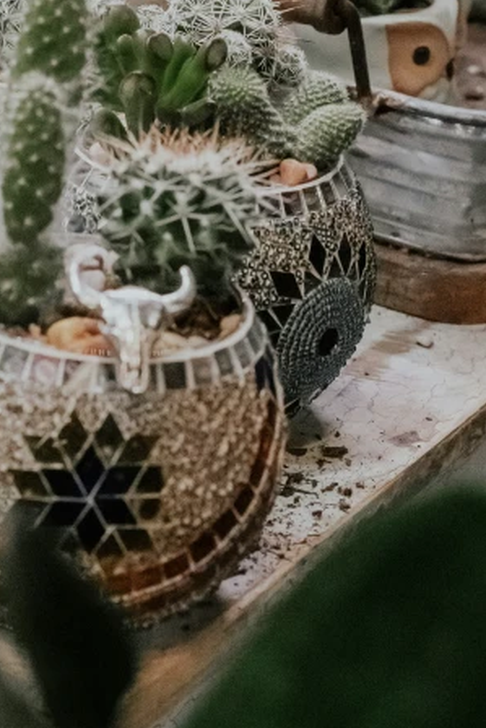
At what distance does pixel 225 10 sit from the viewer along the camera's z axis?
86 centimetres

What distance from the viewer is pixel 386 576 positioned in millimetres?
245

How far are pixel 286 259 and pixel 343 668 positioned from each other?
1.95 feet

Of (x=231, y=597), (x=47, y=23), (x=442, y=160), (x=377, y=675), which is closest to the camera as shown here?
(x=377, y=675)

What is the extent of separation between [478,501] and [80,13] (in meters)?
0.43

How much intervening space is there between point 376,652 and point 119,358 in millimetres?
399

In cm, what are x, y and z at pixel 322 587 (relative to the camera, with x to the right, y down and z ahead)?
(1, 4, 25)

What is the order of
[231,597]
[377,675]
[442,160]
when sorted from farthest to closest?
1. [442,160]
2. [231,597]
3. [377,675]

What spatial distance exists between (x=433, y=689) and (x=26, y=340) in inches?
16.9

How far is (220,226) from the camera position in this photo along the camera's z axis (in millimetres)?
644

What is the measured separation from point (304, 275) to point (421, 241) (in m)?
0.30

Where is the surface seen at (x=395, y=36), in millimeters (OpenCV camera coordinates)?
(125, -267, 1157)

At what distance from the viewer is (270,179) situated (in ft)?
2.79

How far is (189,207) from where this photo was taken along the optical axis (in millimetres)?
643

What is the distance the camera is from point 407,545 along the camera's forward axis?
242 mm

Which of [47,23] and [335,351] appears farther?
[335,351]

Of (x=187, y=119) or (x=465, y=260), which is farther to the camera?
(x=465, y=260)

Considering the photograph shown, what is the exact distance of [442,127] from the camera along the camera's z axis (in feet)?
3.46

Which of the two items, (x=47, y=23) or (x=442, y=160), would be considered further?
(x=442, y=160)

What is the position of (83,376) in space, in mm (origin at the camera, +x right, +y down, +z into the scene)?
(-70, 5, 634)

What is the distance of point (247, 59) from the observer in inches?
33.4

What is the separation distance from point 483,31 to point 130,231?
3.49 feet

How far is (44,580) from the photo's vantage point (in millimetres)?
292
